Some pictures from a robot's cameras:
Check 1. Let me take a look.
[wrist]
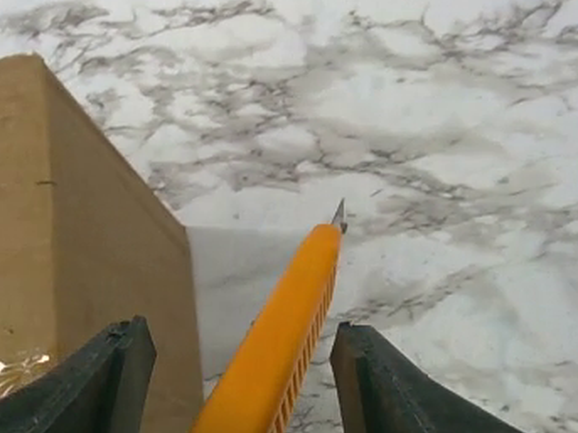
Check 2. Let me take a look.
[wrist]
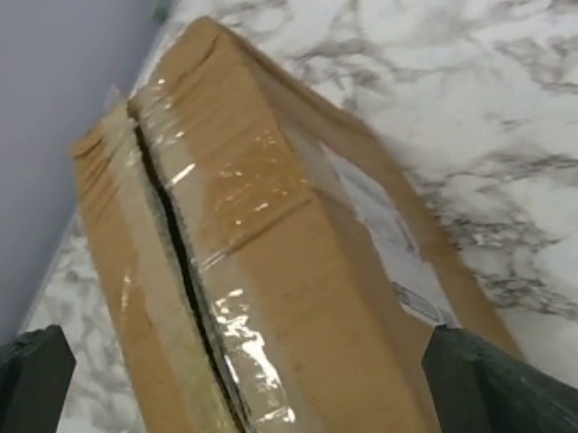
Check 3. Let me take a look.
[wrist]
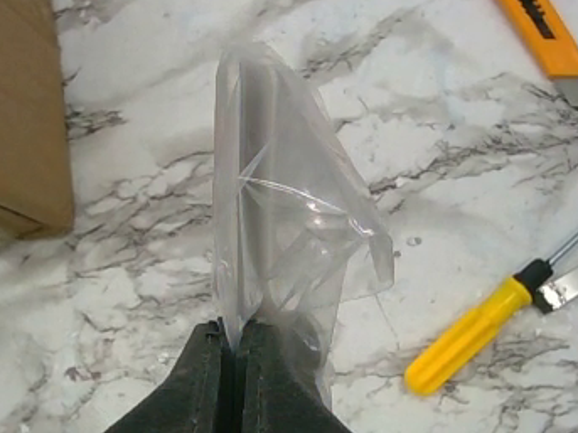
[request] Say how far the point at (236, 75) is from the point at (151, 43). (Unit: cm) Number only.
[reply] 33.0
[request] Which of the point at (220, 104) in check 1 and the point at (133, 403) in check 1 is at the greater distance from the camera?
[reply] point at (220, 104) in check 1
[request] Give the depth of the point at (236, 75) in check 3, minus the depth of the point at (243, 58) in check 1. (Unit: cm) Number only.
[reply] -35.8
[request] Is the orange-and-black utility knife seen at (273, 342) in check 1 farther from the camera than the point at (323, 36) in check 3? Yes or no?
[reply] No
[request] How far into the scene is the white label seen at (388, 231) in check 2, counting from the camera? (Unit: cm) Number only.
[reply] 37.3
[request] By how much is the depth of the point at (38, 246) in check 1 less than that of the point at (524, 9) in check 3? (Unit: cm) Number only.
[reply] 16.6
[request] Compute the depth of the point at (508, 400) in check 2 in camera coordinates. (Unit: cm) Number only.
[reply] 10.7
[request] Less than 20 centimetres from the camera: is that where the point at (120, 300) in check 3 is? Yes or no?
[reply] No
